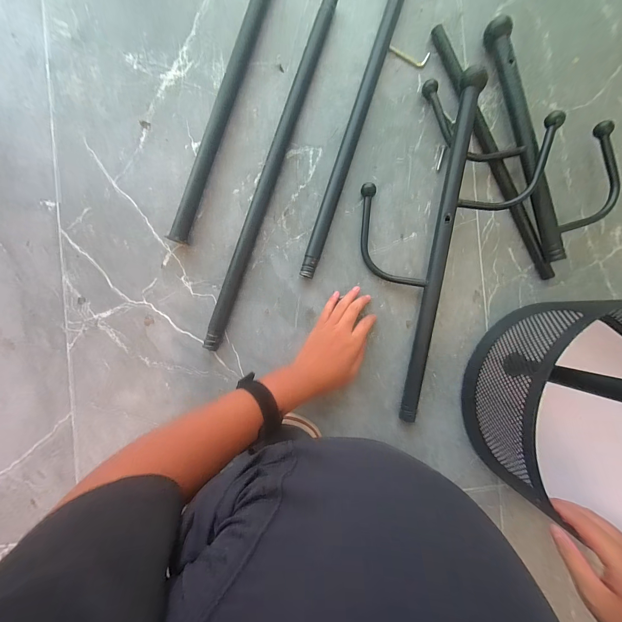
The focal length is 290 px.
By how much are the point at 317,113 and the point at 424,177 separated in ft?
0.67

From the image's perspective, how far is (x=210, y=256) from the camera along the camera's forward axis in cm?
46.0

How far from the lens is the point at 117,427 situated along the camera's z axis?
45.1cm

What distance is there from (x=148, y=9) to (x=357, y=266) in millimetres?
530

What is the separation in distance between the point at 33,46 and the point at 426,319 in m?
0.75

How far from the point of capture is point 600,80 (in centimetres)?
49.6

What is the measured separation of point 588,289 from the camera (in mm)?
484

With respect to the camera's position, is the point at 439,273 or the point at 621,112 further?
the point at 621,112

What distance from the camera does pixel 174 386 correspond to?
1.496 feet

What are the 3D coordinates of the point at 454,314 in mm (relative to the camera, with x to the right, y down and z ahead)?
(237, 6, 477)

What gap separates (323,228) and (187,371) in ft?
1.02

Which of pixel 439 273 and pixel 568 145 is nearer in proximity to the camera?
pixel 439 273

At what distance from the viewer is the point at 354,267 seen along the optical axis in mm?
473

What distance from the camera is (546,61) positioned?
488 mm

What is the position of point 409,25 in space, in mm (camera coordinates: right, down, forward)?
(162, -468, 474)

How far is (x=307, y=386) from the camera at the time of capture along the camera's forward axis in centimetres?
37.2

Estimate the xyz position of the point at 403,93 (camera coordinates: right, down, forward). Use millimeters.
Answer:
(152, -358, 476)

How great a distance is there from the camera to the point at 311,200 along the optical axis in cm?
47.0

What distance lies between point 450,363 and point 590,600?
0.28 m

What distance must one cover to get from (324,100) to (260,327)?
38.5 centimetres
